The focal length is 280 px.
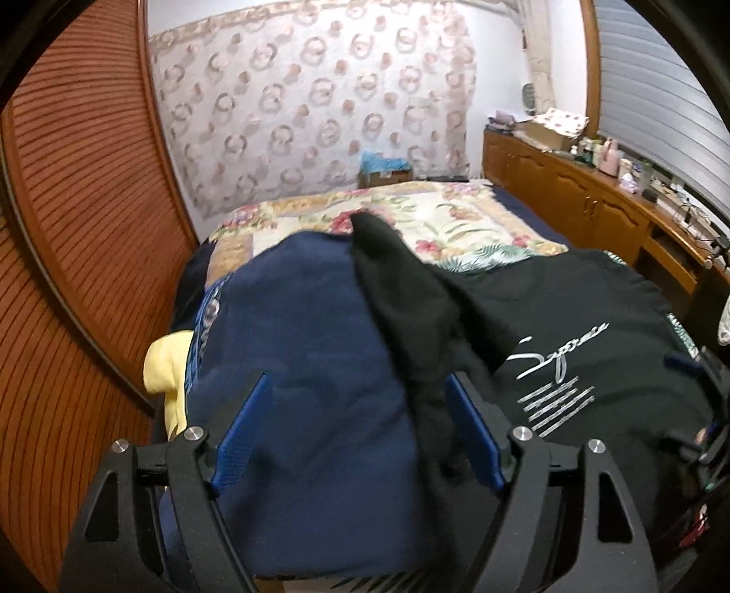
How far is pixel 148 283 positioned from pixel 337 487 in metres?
0.817

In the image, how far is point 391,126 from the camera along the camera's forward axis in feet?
5.526

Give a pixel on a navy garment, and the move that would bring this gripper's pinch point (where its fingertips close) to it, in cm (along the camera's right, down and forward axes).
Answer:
(292, 364), offset (-4.2, 0.2, 4.6)

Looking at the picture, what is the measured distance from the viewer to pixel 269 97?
4.524 ft

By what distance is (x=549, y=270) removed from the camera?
36.7 cm

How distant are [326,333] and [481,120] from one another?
2333 millimetres

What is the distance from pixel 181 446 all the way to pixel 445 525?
120 mm

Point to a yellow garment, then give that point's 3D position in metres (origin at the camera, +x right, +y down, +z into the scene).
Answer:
(169, 364), at (-0.283, 0.086, 0.349)

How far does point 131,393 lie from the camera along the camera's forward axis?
0.506 metres

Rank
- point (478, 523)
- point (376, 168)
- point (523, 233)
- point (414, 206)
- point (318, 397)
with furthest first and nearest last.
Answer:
point (376, 168) → point (414, 206) → point (523, 233) → point (318, 397) → point (478, 523)

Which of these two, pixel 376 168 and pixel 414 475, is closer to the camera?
pixel 414 475

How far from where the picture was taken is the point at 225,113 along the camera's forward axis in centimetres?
136.2

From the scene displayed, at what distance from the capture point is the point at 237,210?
121.2cm

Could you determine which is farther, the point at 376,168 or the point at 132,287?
the point at 376,168

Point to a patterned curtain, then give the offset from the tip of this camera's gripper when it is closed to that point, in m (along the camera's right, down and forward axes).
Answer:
(319, 100), offset (-0.251, -1.392, 1.339)

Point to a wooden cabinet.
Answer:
(593, 196)

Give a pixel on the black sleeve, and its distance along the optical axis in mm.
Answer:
(410, 301), 197 mm

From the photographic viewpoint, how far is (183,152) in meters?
1.443

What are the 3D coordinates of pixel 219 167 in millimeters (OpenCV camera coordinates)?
(-953, -967, 1609)

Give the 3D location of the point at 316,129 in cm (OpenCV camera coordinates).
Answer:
(-27.6, -119.5, 161.2)

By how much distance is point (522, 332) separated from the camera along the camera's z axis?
0.917ft

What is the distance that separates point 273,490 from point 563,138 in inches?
79.89
